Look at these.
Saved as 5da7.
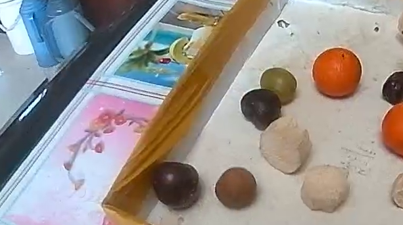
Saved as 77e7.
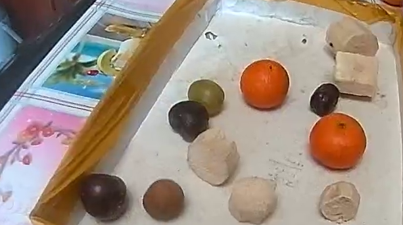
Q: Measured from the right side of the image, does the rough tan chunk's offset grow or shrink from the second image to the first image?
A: shrink
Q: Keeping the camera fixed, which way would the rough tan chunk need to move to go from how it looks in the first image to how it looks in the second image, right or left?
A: left
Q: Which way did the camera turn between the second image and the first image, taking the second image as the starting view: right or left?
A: left
